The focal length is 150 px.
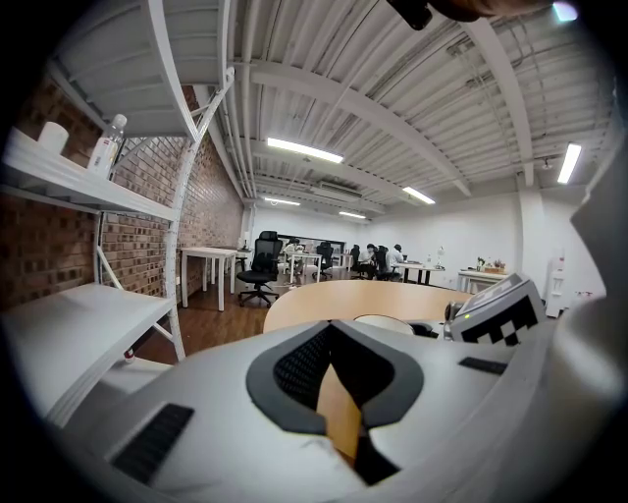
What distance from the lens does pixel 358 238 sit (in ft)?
16.673

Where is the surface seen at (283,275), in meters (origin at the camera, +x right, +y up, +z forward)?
(-1.032, -0.698, 3.778)

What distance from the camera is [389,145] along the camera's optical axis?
2.134m

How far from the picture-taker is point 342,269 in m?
5.249

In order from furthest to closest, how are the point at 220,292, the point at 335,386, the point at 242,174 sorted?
the point at 242,174 → the point at 220,292 → the point at 335,386

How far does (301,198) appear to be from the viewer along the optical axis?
14.569 feet

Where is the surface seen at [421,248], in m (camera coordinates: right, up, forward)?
(2.823, 0.026, 3.783)

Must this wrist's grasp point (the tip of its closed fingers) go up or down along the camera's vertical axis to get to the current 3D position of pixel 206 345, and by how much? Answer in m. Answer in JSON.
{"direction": "down", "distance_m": 0.743}

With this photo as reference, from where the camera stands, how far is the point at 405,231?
4243 mm

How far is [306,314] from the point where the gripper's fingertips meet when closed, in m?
0.311

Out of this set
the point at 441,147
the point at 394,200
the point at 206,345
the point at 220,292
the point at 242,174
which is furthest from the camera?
the point at 394,200

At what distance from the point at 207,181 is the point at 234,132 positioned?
2.639 feet

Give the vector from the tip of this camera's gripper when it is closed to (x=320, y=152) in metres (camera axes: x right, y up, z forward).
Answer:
(-0.038, 1.392, 1.739)

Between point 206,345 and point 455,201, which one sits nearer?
point 206,345

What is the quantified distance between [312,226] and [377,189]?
223.7 centimetres

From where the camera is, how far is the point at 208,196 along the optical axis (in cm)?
188.3

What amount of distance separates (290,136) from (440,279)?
15.276 feet

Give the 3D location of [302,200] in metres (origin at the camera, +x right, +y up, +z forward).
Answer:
(-0.615, 1.501, 4.469)

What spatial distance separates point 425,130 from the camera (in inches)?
62.41

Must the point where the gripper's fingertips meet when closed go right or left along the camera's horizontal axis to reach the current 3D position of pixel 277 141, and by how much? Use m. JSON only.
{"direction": "left", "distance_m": 0.601}

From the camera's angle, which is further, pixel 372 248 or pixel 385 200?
pixel 385 200

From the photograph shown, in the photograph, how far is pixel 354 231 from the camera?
16.526ft

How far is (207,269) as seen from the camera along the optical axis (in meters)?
2.189

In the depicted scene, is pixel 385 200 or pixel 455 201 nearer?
pixel 455 201

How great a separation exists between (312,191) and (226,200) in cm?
221.1

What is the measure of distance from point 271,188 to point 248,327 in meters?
3.686

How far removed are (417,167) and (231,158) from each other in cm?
381.3
